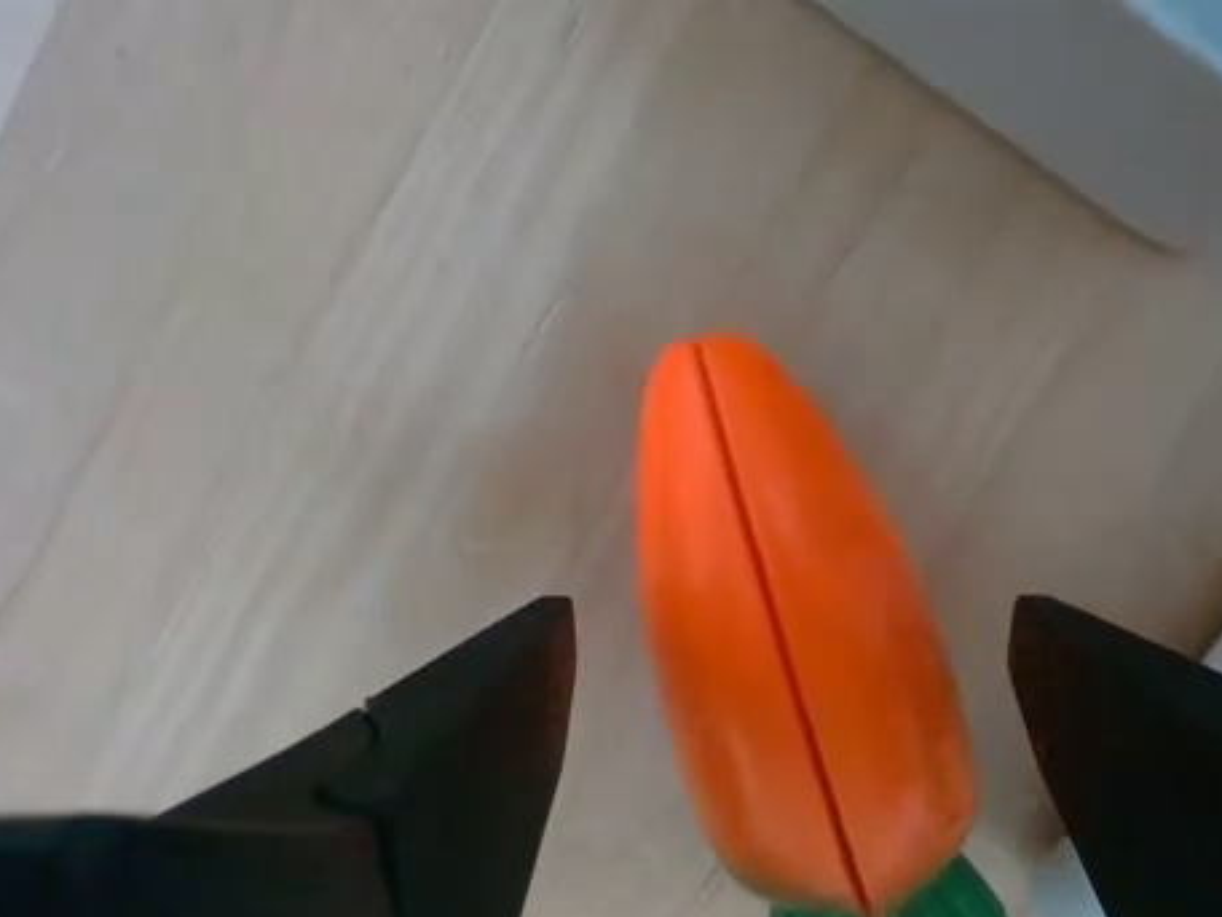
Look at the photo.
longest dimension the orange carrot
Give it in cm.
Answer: 7.2cm end to end.
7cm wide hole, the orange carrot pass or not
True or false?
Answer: True
